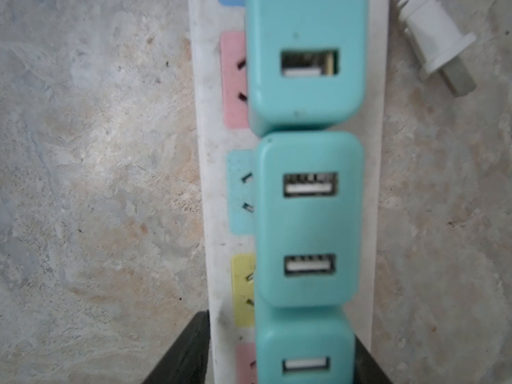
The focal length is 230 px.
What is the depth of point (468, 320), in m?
0.16
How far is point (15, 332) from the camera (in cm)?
14.5
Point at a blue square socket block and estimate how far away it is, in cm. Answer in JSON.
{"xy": [306, 9], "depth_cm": 5.4}
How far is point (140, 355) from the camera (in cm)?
15.1
